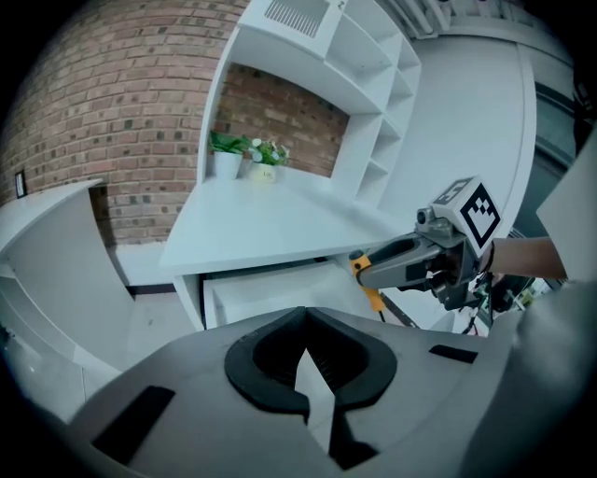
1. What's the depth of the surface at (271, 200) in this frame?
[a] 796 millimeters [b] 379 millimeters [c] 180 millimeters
b
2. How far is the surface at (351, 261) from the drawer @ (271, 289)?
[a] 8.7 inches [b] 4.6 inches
a
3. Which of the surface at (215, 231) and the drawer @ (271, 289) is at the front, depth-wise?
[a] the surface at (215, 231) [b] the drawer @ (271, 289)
a
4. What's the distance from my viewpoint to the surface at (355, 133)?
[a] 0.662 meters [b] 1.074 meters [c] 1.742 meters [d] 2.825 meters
a
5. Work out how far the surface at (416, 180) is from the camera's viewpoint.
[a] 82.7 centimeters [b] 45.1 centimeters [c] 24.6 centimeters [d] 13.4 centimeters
a
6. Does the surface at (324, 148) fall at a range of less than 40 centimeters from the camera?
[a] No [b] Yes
a
